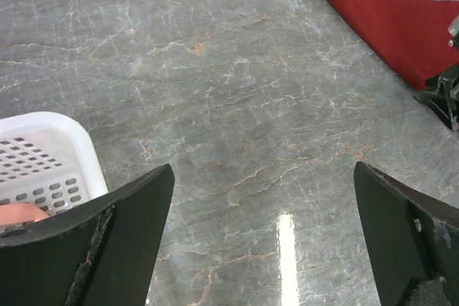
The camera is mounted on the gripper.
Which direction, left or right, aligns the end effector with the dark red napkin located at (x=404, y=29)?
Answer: For the dark red napkin located at (x=404, y=29), it's right.
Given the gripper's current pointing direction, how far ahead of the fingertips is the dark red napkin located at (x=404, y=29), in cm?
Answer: It's 35.3 centimeters.
